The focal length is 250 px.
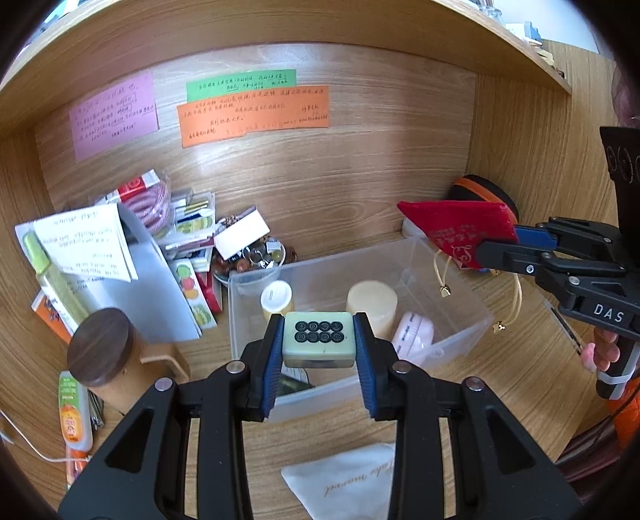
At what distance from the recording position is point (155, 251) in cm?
20.5

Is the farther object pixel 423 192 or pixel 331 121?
pixel 423 192

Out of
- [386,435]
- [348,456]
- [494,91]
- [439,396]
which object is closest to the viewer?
[439,396]

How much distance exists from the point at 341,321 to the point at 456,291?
0.688 feet

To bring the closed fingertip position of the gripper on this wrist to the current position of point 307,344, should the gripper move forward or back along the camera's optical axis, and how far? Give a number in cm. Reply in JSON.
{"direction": "back", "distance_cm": 2.4}

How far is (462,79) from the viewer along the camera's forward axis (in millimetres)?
316

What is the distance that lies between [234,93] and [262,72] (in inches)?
1.78

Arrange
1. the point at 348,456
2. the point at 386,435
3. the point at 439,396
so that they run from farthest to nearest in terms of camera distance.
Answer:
the point at 386,435 → the point at 348,456 → the point at 439,396

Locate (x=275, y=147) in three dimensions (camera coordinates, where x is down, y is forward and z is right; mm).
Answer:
(-157, 318, -63)

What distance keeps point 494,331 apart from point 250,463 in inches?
13.53

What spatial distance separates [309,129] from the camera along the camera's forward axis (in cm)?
31.7

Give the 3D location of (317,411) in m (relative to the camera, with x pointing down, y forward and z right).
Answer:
(0.153, 0.213, -0.003)

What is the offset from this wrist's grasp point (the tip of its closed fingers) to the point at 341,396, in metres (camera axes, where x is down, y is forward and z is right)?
(0.091, 0.068, 0.019)

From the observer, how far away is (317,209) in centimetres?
39.6

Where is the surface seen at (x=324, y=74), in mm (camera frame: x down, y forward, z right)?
(-255, 270, 6)

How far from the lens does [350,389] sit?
0.191 m

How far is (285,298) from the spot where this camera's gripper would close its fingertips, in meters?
0.080

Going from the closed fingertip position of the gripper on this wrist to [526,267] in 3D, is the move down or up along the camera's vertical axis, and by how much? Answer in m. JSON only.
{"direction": "up", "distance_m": 0.030}

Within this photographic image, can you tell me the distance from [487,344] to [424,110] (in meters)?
0.386

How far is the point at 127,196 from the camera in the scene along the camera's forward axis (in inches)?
8.47

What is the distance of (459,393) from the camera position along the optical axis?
0.211 feet

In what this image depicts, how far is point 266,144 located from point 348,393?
319mm

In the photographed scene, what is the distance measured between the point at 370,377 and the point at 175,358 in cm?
18.4

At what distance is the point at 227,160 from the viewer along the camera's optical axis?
30.4 centimetres

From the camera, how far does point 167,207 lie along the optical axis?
0.237m

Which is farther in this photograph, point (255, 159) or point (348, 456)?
point (255, 159)

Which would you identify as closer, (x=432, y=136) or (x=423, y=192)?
(x=432, y=136)
